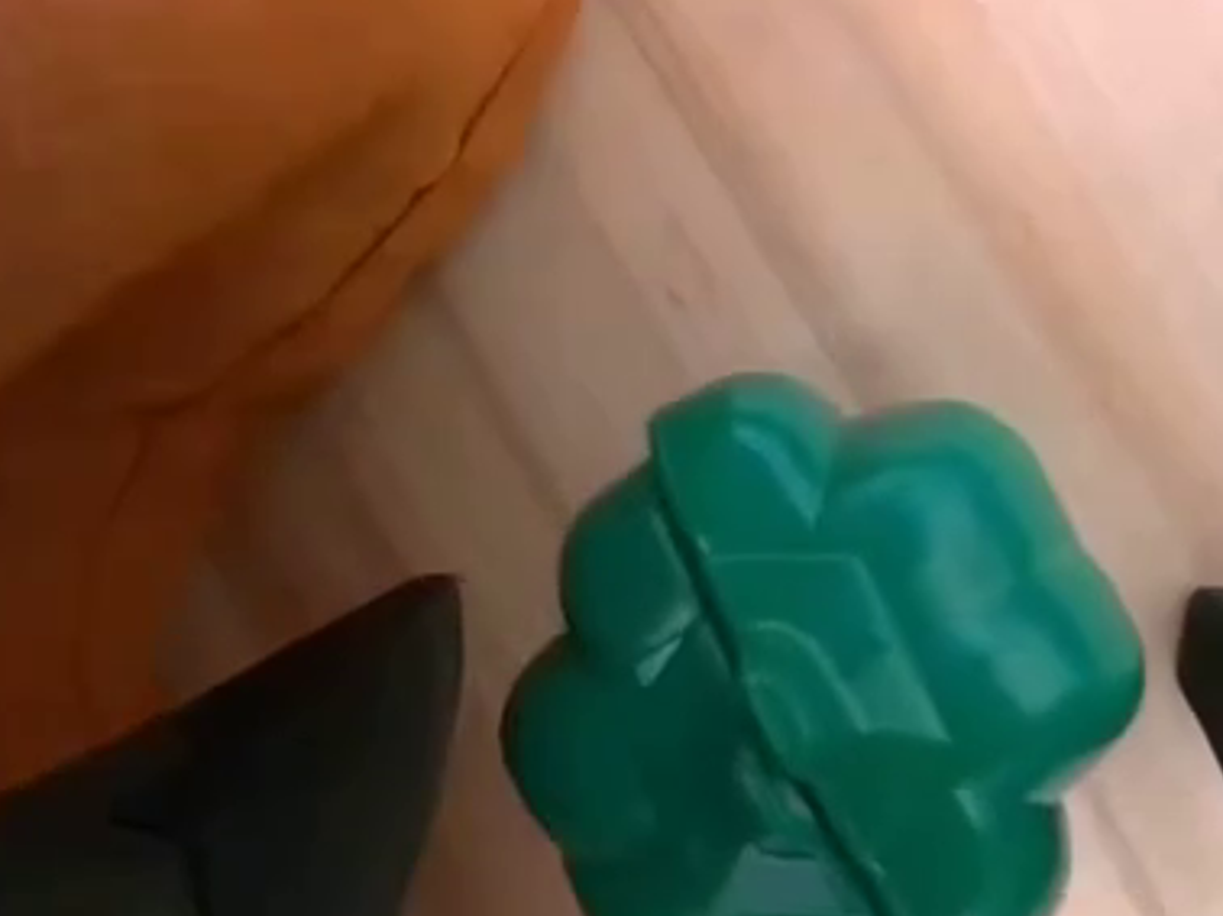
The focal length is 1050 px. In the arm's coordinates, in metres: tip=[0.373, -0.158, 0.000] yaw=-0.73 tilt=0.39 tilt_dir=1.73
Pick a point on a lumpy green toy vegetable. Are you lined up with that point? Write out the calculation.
Lumpy green toy vegetable: at (810, 703)
Spot straight below the gripper: (832, 630)
Gap right in the picture: about 0.006 m (measured in the arm's xy plane; from this camera angle, the point appears left of the landing spot)
Gap up in the picture: about 0.005 m (measured in the arm's xy plane; from this camera angle, the point appears below the landing spot)
Picture right, in the arm's axes = (cos(yaw), sin(yaw)) = (cos(-0.73), sin(-0.73)) = (0.745, -0.667)
Picture up, in the arm's axes = (-sin(yaw), cos(yaw)) = (0.667, 0.745)
Move = gap right * picture right + gap up * picture up = 0.006 * (0.745, -0.667) + 0.005 * (0.667, 0.745) = (0.008, 0.000) m
Target = tip + move = (0.373, -0.158) + (0.008, 0.000) = (0.381, -0.158) m
Length of the move = sqrt(0.008^2 + 0.000^2) = 0.008 m
Lined up (within 0.02 m)? 0.008 < 0.02, so yes
